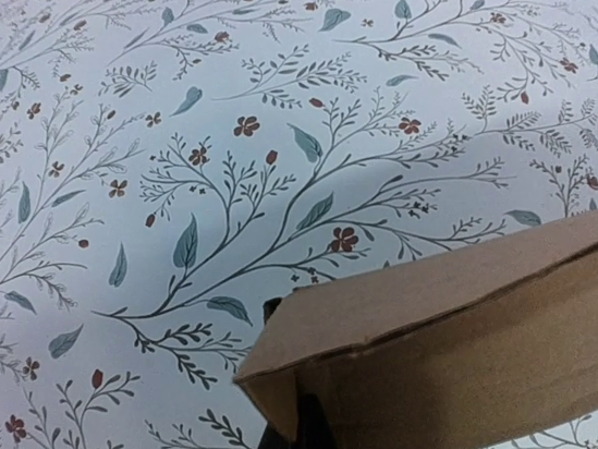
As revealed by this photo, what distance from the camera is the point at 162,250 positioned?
0.205 metres

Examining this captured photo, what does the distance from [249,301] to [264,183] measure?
69mm

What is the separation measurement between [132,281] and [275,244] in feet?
0.285

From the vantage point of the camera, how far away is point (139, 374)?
182 millimetres

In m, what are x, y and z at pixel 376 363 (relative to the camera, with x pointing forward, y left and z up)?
(0.094, -0.021, -0.037)

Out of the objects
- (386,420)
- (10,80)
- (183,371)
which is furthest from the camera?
(10,80)

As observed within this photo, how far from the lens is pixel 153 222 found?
0.693ft

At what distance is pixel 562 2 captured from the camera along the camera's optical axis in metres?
0.275

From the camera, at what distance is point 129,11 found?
11.25 inches

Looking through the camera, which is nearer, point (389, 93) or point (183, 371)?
point (183, 371)

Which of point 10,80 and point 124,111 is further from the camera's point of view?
point 10,80

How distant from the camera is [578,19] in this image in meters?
0.266

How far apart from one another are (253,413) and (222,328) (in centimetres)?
4.8

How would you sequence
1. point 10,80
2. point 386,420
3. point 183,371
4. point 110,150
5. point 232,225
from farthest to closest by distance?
point 10,80 > point 110,150 > point 232,225 > point 183,371 > point 386,420

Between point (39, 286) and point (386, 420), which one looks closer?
point (386, 420)

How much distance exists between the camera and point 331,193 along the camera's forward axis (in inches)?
8.35

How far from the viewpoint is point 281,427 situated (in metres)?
0.074

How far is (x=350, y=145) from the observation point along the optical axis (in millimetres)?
222

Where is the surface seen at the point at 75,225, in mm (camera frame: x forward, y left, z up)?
(214, 147, -1)

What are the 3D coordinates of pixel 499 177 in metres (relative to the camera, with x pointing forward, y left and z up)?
(0.211, -0.127, 0.030)

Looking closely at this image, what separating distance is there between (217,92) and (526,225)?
22.1cm

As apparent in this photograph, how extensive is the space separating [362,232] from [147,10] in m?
0.278
